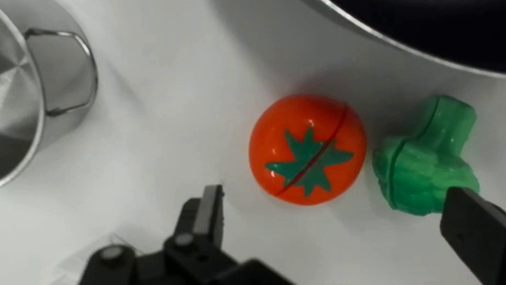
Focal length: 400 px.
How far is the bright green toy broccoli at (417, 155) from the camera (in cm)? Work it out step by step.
Physical span: about 4.1 cm
Endpoints: (373, 158), (460, 154)
Apparent span = sqrt((460 - 373)^2 + (158 - 154)^2) = 87 px
Depth = focal length * physical span / apparent span = 400 * 4.1 / 87 = 18.9 cm
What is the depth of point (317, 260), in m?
0.26
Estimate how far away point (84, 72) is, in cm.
21.1
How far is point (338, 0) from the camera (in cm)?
18.7
